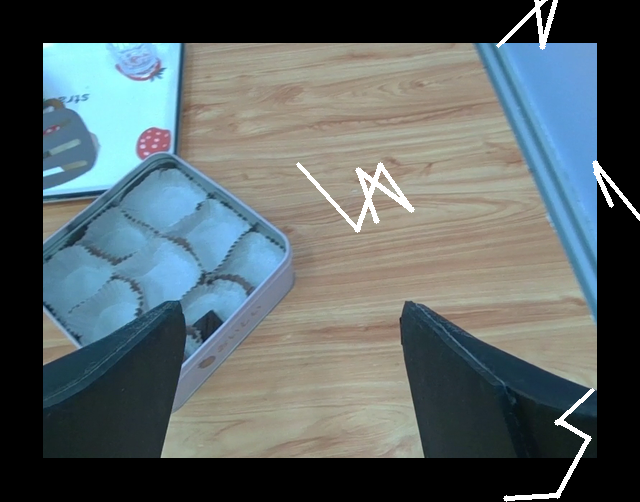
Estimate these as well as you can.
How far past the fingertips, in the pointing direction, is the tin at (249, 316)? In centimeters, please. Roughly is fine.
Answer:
Close to 13 cm.
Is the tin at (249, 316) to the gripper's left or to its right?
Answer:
Left, I think.
